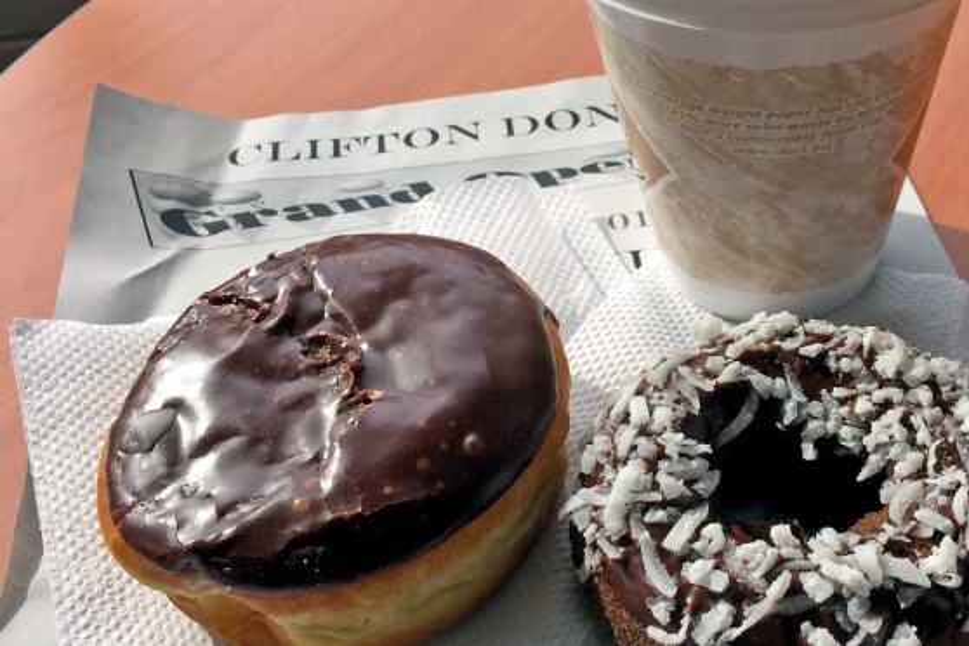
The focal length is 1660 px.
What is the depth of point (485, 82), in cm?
44.8
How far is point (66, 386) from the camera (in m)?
0.351
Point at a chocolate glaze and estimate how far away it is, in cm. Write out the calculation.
Location: (332, 414)
Edge pixels: (113, 511), (547, 316)
Size in the image = sqrt((547 - 113)**2 + (511 - 316)**2) = 476 px
Actual size ~ 9.0 cm
Distance from the camera = focal length * actual size / size in the image = 1660 * 9.0 / 476 = 31.4 cm
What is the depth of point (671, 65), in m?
0.316
